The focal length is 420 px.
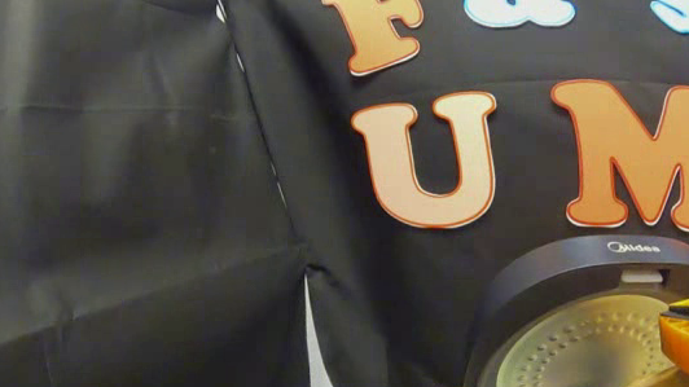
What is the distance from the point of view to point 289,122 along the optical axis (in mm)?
1116

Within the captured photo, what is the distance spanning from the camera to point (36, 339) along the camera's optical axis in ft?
1.430

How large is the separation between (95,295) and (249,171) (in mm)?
560

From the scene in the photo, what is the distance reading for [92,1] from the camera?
742mm

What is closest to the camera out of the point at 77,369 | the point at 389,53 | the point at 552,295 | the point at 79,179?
the point at 552,295

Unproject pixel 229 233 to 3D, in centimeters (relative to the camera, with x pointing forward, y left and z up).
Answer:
(89.6, 25.5, -9.8)

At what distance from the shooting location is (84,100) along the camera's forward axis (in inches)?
25.86

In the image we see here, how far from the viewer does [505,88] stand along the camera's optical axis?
0.791 m

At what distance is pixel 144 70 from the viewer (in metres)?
0.829

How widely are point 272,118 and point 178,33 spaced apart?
383 millimetres

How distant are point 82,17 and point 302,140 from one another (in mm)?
660

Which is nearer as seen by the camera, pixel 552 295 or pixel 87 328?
pixel 552 295

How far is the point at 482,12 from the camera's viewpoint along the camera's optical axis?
816mm

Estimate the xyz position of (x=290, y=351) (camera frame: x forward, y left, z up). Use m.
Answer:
(1.020, 0.137, -0.476)

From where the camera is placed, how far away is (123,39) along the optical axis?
2.635 ft

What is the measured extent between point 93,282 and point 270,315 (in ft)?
1.579

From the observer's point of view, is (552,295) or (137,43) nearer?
(552,295)

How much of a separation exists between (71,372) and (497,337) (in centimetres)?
59.0

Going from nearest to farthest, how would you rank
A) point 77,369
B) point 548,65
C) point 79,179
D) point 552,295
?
point 552,295 → point 77,369 → point 79,179 → point 548,65

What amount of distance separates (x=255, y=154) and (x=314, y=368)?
28.78 inches

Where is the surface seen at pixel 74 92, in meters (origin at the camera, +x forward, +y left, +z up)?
(0.642, 0.478, 0.251)

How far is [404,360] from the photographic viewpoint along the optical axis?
1023 mm
